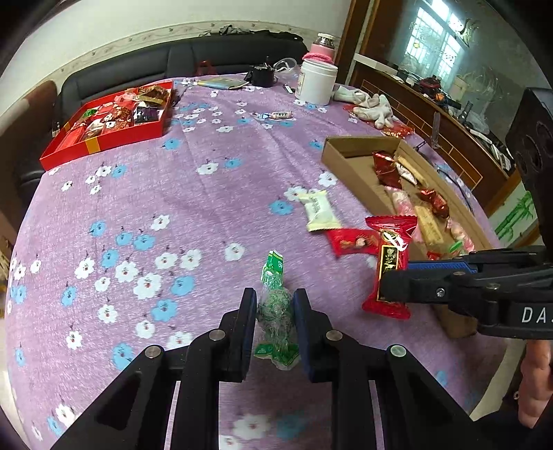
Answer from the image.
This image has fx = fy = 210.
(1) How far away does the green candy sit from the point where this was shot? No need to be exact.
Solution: 111 millimeters.
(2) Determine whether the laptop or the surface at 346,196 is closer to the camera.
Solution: Not visible.
